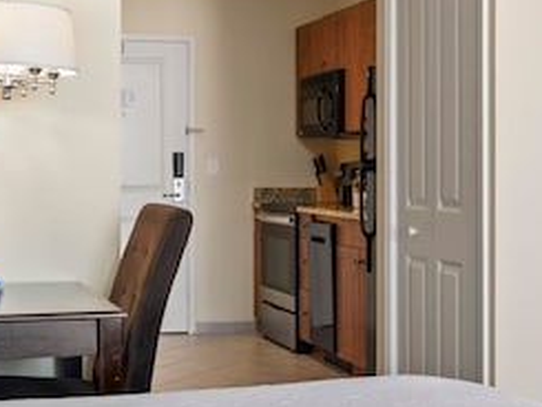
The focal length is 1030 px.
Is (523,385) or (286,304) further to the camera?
(286,304)

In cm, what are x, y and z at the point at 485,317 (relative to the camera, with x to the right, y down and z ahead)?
(76, 41, 379)

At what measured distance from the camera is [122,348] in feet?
9.86

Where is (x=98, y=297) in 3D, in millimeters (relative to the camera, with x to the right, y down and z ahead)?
(-568, 309, 3362)

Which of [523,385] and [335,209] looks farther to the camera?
[335,209]

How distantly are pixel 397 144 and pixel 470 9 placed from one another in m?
0.79

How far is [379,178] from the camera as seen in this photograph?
4.62m

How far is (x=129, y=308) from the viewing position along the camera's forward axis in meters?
3.19

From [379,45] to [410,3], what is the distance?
0.28 metres

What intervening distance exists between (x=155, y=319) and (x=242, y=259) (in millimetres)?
3997

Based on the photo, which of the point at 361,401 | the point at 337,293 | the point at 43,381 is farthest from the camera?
the point at 337,293

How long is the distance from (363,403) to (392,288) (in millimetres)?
2753

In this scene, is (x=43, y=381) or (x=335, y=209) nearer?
(x=43, y=381)

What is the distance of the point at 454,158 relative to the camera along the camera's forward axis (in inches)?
159

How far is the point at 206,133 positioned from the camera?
22.7 ft

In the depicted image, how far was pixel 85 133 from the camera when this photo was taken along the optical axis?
371 centimetres

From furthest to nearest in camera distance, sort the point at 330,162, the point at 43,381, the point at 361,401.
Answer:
the point at 330,162 > the point at 43,381 > the point at 361,401

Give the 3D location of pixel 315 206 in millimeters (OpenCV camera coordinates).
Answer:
(281, 19, 6735)

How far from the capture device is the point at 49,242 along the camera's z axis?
12.1 ft

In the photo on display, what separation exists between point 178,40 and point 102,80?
318 centimetres

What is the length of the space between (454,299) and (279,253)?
8.59ft

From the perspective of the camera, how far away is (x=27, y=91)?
3619 mm

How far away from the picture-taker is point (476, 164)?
385cm
